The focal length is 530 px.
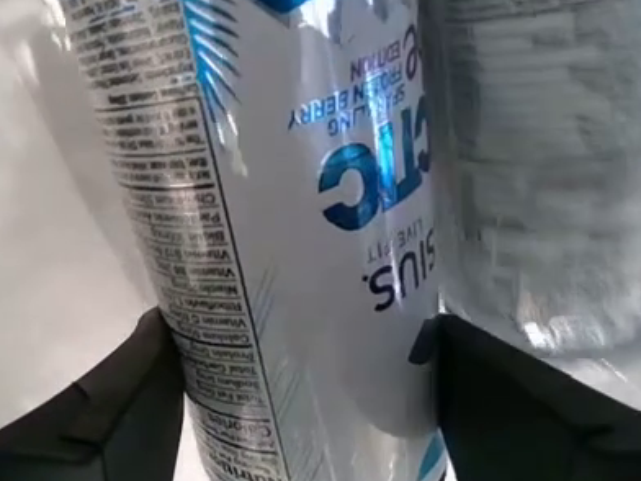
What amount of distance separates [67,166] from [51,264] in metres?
0.033

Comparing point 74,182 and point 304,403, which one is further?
point 74,182

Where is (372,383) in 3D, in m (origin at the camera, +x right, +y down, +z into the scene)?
(0.008, 0.023, 0.086)

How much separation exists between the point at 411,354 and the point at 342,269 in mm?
22

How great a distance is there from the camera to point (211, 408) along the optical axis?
0.289ft

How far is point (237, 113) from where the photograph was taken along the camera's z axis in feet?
0.218

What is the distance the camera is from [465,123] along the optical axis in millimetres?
163

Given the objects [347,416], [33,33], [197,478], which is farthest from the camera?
[197,478]

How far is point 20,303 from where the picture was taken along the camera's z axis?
0.159 m

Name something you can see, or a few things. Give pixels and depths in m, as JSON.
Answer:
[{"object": "silver-and-blue can", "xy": [249, 213], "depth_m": 0.071}]

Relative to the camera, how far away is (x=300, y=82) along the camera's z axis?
6.7cm

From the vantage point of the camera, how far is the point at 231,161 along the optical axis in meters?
0.069

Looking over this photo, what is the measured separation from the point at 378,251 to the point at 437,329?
0.082 feet

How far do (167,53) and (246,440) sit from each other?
0.062 metres

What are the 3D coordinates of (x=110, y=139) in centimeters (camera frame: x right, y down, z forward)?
(-3.1, -1.5, 7.6)

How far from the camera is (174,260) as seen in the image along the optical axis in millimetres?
77

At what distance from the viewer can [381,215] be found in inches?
3.10

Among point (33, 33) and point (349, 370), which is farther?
point (33, 33)
